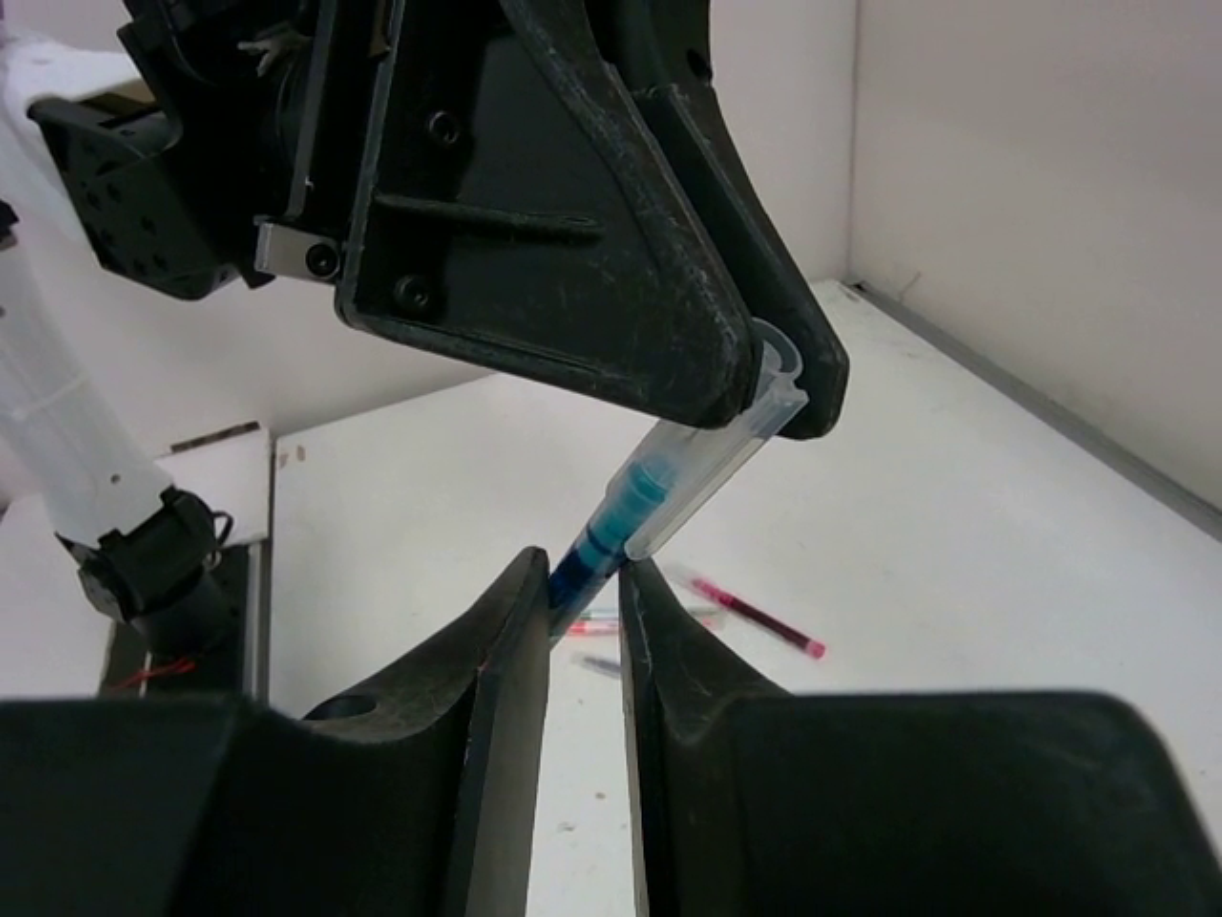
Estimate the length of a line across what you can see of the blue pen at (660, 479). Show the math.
Real span: about 1.4 cm
Opposite edges: (632, 452), (694, 511)
Apparent span = sqrt((694 - 632)^2 + (511 - 452)^2) = 86 px
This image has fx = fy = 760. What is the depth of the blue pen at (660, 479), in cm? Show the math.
Distance from the camera = focal length * real span / apparent span = 760 * 1.4 / 86 = 12.4 cm
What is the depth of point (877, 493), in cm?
64.1
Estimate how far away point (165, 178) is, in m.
0.22
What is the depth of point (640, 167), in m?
0.11
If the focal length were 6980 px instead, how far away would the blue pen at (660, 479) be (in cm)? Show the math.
Distance from the camera = focal length * real span / apparent span = 6980 * 1.4 / 86 = 113.6 cm
